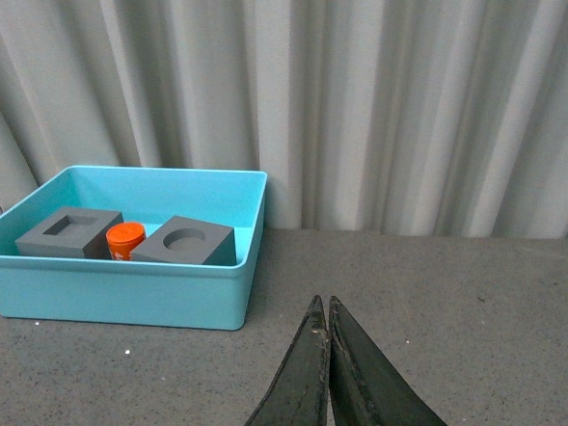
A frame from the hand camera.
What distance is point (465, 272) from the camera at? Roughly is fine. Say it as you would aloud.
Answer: fifty-four centimetres
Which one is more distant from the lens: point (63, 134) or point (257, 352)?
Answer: point (63, 134)
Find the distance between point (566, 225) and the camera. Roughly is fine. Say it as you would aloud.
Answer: sixty-one centimetres
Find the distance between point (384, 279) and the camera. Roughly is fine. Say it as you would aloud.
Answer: fifty-two centimetres
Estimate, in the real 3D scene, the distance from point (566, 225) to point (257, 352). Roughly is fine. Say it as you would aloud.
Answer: fifty-four centimetres
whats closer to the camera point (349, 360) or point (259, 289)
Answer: point (349, 360)
